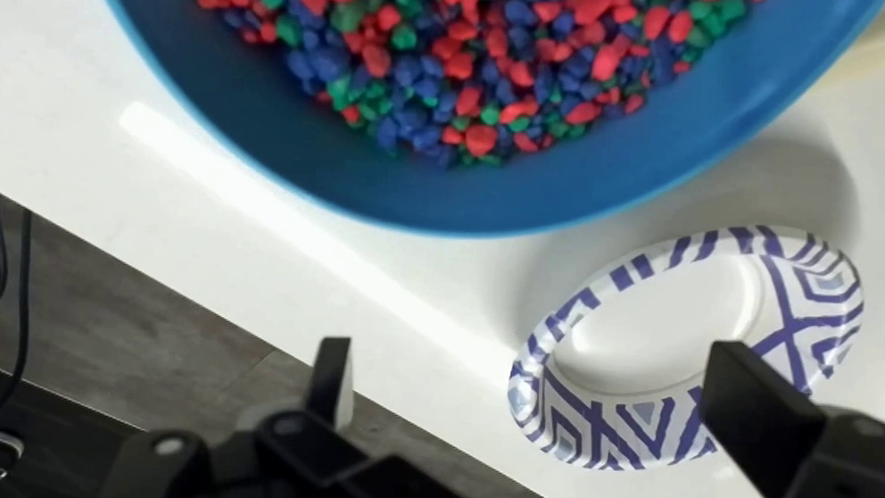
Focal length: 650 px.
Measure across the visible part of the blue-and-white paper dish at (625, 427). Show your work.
Actual span ≈ 14.4 cm
Edges: (530, 440), (835, 250)
Span in the image = √((835 − 530)² + (440 − 250)²) = 359 px
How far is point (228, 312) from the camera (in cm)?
27.8
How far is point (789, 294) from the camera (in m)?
0.29
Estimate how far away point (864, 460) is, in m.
0.10
